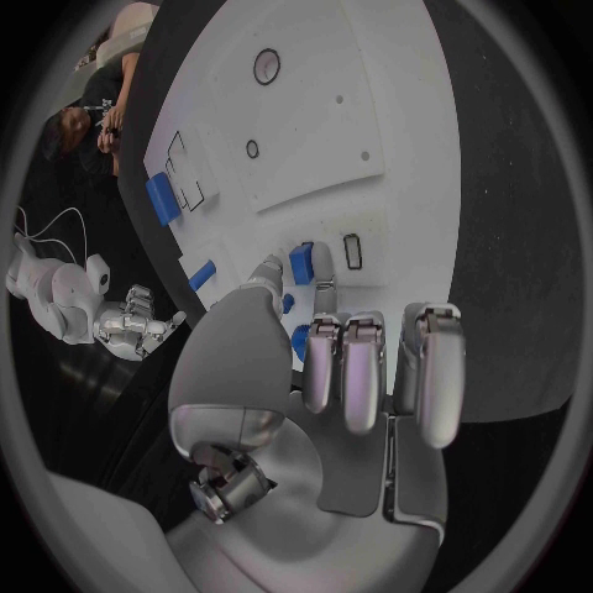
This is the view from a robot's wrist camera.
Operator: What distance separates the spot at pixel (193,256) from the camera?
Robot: 22.6 cm.
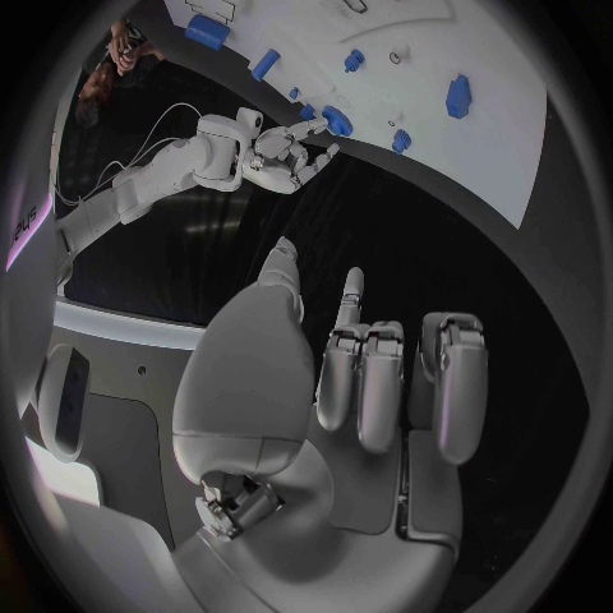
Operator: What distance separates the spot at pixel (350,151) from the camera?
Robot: 35.4 cm.
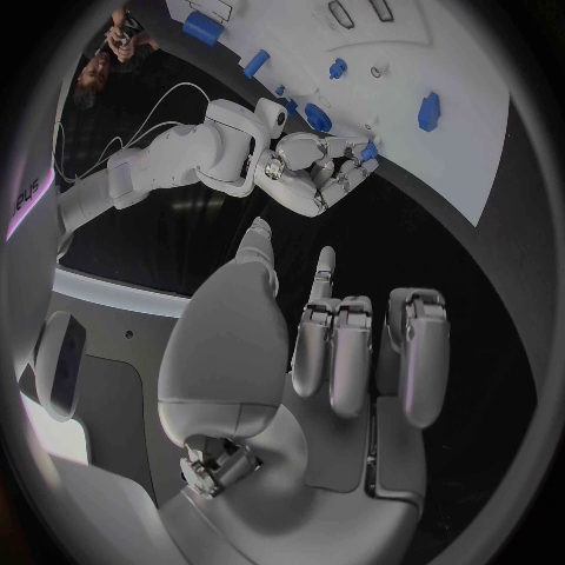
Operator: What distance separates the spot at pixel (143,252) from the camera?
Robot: 99.4 cm.
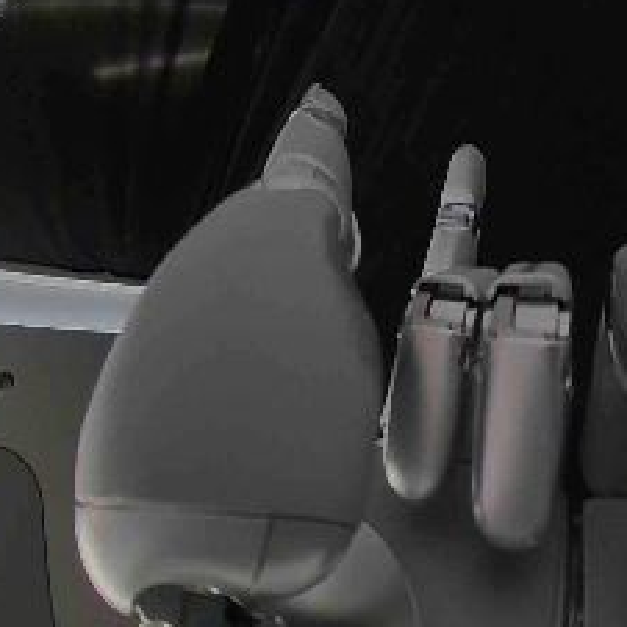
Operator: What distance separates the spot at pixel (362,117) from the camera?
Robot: 74.9 cm.
